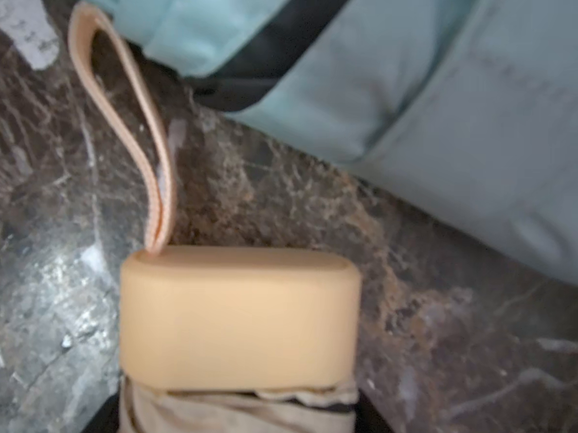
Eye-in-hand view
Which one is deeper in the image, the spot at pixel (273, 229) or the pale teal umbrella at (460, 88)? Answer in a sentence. Seen from the camera, of the pale teal umbrella at (460, 88) and the spot at pixel (273, 229) the further one is the spot at pixel (273, 229).
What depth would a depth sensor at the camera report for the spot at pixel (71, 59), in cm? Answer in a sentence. The z-distance from the camera to the spot at pixel (71, 59) is 7.3 cm.
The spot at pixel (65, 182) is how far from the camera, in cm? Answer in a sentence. The spot at pixel (65, 182) has a depth from the camera of 7.6 cm.
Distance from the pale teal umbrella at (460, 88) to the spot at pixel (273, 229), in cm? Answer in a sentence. From the spot at pixel (273, 229) to the pale teal umbrella at (460, 88) it is 4.9 cm.
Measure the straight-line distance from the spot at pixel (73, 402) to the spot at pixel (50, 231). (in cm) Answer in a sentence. The actual distance between the spot at pixel (73, 402) and the spot at pixel (50, 231) is close to 4.8 cm.
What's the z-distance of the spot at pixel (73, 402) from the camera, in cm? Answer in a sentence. The distance between the lens and the spot at pixel (73, 402) is 8.3 cm.
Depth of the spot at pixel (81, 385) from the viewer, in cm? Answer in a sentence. The range from the camera to the spot at pixel (81, 385) is 8.3 cm.
